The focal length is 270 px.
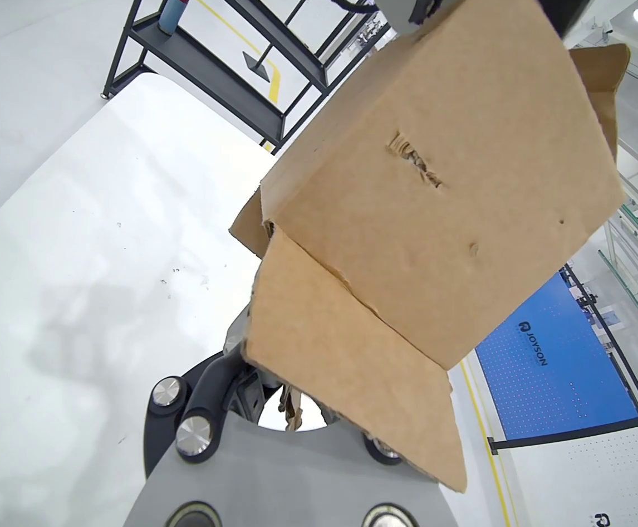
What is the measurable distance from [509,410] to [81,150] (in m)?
2.986

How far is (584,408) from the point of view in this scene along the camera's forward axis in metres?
1.875

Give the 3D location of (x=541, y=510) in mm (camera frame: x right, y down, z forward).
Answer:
(1612, 1779, 1842)

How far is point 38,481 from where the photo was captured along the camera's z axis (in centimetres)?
15.7

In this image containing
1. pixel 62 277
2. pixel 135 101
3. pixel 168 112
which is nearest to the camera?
pixel 62 277

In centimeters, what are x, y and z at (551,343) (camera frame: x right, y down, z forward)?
(185.5, 65.5, 215.1)

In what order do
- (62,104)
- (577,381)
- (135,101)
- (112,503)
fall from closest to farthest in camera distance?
1. (112,503)
2. (135,101)
3. (62,104)
4. (577,381)

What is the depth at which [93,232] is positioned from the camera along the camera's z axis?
0.833 feet

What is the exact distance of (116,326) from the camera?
23.4cm

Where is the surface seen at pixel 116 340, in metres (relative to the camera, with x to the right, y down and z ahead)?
(-0.181, 0.070, 0.228)

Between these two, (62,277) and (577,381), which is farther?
(577,381)

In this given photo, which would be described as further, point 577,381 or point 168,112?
point 577,381

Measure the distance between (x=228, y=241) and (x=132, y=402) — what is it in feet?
0.699

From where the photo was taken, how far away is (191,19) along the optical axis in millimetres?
2017

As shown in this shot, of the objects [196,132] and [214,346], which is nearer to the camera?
[214,346]

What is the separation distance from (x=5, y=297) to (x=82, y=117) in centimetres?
129.5

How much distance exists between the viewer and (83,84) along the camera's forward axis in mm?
1100

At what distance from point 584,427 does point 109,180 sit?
2913 millimetres

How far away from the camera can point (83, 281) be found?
230 millimetres

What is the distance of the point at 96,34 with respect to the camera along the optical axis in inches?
50.61

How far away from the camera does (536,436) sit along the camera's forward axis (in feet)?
6.644

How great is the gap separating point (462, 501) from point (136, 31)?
2920 millimetres

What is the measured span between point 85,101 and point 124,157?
48.71 inches
